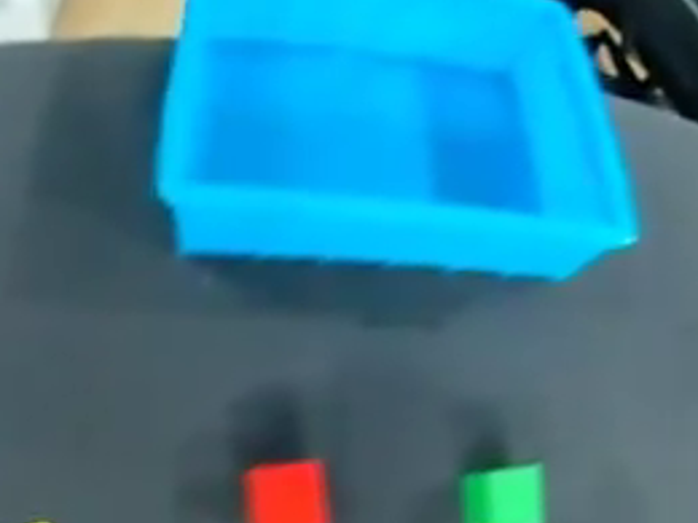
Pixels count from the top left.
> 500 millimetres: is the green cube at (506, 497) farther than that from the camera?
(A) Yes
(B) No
(B) No
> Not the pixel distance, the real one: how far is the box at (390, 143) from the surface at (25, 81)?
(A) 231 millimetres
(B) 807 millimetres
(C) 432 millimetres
(A) 231 millimetres
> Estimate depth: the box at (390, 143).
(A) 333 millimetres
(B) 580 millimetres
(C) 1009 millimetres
(A) 333 millimetres
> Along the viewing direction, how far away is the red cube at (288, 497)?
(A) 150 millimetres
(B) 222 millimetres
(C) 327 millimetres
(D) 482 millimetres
(B) 222 millimetres
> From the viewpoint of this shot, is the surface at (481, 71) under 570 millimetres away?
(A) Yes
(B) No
(A) Yes
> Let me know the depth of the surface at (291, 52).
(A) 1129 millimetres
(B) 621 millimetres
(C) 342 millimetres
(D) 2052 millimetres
(C) 342 millimetres
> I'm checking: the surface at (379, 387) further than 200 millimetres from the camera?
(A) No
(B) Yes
(B) Yes
